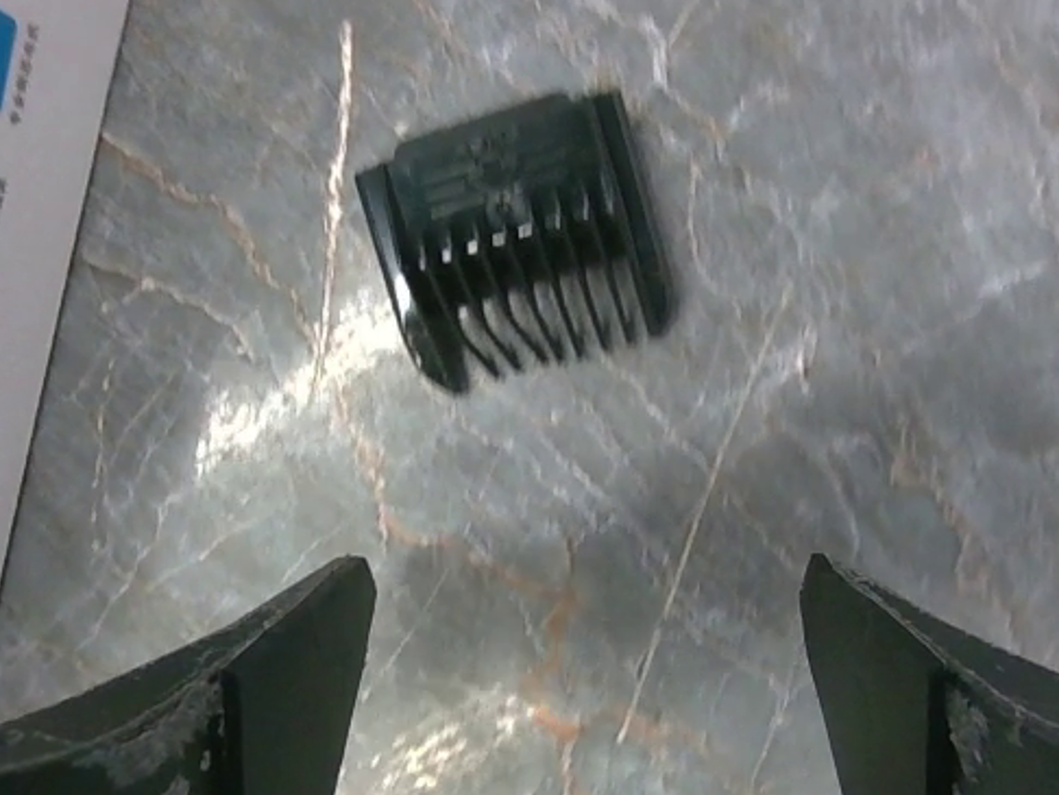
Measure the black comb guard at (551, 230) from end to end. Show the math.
True size ≈ 4.8 cm
Endpoints: (385, 278), (647, 203)
Size in the image = sqrt((647 - 385)^2 + (278 - 203)^2) = 273 px
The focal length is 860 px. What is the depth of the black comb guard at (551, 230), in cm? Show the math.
Distance from the camera = focal length * true size / size in the image = 860 * 4.8 / 273 = 15.1 cm
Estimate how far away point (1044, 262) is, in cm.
15.0
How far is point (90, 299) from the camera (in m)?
0.165
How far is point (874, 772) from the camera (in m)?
0.114
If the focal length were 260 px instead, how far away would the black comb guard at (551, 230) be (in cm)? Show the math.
Distance from the camera = focal length * true size / size in the image = 260 * 4.8 / 273 = 4.6 cm
